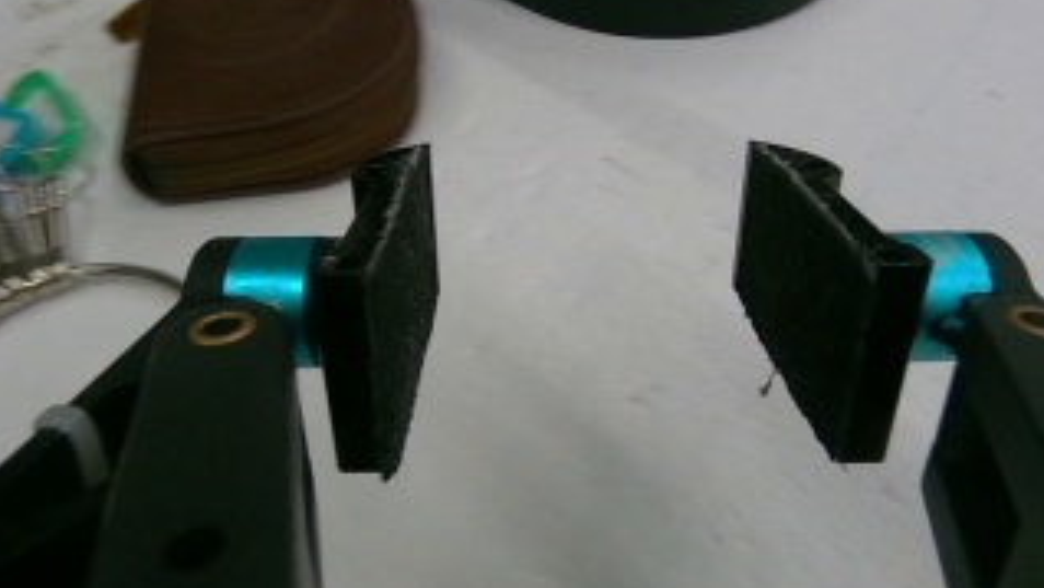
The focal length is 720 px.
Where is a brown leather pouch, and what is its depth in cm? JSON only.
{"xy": [274, 96], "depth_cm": 19.1}
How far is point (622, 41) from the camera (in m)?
0.243
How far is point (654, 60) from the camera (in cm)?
23.5
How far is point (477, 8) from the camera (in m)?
0.259
